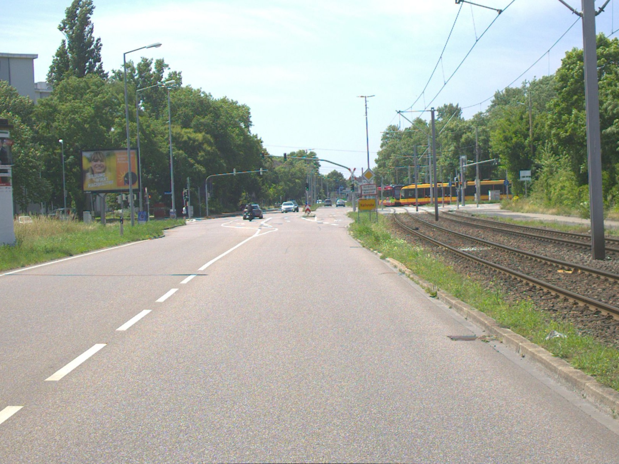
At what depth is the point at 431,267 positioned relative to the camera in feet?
89.5

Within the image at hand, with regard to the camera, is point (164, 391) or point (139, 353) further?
point (139, 353)

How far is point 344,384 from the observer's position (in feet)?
36.7

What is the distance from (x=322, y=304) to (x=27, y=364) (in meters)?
7.76

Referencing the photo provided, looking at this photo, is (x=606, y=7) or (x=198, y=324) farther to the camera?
(x=606, y=7)

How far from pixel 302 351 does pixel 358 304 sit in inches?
227

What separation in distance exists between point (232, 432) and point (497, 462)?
1909mm

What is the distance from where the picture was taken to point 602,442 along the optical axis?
849 cm

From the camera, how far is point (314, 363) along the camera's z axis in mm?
12644

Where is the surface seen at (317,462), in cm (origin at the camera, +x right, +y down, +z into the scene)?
(4, 135, 778)

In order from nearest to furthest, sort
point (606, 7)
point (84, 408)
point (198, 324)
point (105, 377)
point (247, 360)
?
point (84, 408) < point (105, 377) < point (247, 360) < point (198, 324) < point (606, 7)

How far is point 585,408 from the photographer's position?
32.8 feet

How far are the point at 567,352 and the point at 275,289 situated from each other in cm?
1069

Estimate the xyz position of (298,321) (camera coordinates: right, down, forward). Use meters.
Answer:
(-0.14, 1.13, 16.86)

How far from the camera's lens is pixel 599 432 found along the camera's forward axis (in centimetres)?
889

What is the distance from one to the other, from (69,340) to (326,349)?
2866 mm

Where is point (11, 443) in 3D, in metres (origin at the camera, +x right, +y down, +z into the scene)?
(-1.88, 1.33, 8.35)

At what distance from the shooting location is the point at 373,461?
788 cm

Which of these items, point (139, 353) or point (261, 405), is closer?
point (261, 405)

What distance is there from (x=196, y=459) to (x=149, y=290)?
47.3ft

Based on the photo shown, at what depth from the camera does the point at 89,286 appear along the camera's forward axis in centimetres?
2338

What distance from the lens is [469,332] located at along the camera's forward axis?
15.7 metres

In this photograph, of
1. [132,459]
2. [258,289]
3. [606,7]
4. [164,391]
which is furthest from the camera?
[606,7]
